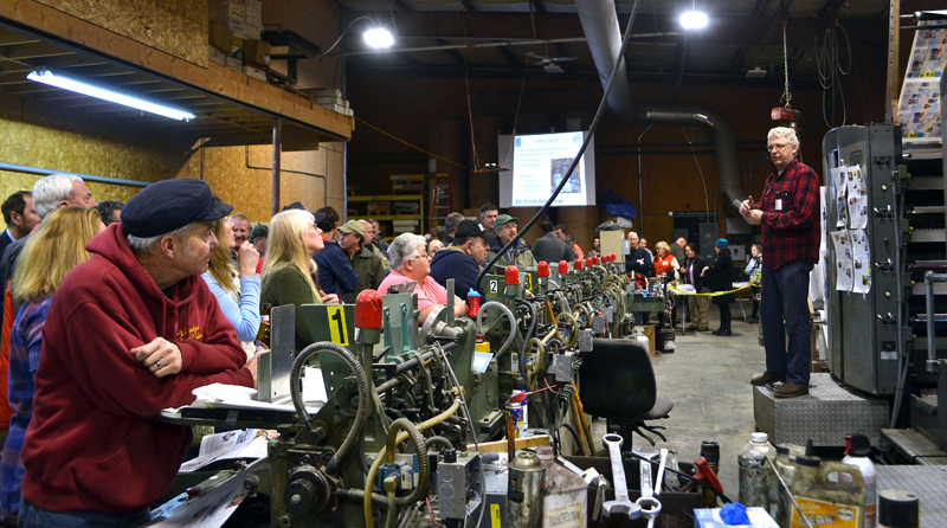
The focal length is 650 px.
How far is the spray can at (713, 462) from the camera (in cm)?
205.1
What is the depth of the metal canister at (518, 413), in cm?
224.4
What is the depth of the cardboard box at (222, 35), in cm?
542.6
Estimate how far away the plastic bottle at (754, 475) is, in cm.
153.2
